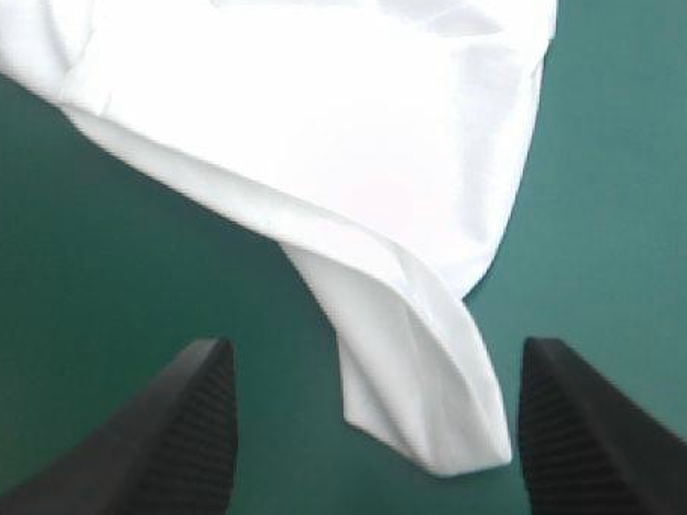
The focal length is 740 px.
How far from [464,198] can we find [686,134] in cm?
7.6

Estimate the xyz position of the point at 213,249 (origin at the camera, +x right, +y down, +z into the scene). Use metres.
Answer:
(-0.043, -0.003, 0.249)

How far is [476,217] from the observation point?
0.771 ft

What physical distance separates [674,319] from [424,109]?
103 mm

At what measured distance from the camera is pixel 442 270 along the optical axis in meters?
0.230

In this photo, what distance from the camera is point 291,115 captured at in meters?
0.255

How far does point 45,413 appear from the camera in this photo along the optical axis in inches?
9.38

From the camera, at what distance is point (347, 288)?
0.224m

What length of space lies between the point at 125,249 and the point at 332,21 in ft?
0.357

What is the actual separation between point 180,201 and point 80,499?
0.612 feet

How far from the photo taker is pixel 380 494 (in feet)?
0.709

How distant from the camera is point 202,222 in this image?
0.831 ft

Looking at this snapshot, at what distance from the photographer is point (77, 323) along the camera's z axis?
0.247 meters

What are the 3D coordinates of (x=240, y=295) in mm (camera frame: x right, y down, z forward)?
(-33, 12, 242)

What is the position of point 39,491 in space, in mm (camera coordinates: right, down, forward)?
(-31, 24, 80)

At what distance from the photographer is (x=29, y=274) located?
0.255 metres

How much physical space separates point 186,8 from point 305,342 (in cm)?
13.4

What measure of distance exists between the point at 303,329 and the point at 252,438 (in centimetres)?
3.5
